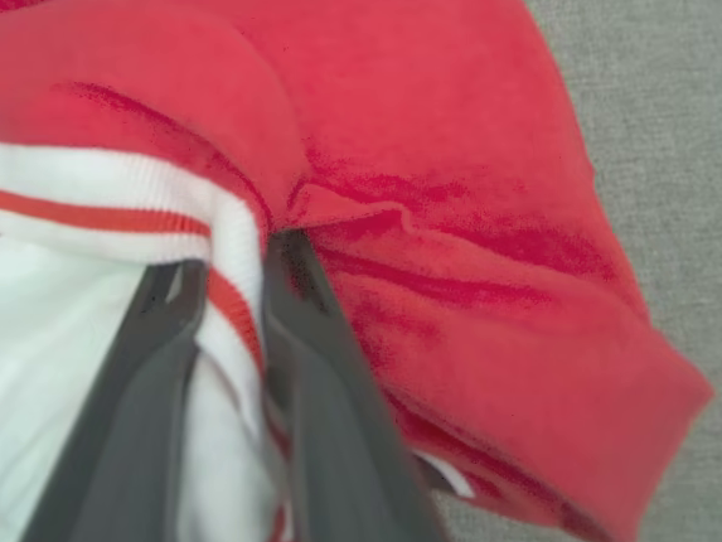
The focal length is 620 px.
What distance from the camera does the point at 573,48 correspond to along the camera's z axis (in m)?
0.184

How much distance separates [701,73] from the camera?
0.183 m

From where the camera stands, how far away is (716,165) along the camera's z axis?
0.592 feet

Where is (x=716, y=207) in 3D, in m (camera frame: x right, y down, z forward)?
(0.089, -0.017, 0.179)

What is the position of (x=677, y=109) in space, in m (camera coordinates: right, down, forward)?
(0.083, -0.044, 0.182)

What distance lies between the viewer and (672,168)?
18.0cm

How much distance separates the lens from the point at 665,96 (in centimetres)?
18.2

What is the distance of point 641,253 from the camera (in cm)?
17.8

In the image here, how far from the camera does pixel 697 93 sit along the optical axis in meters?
0.183

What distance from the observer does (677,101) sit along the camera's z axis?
0.182 m

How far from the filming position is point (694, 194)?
180 millimetres
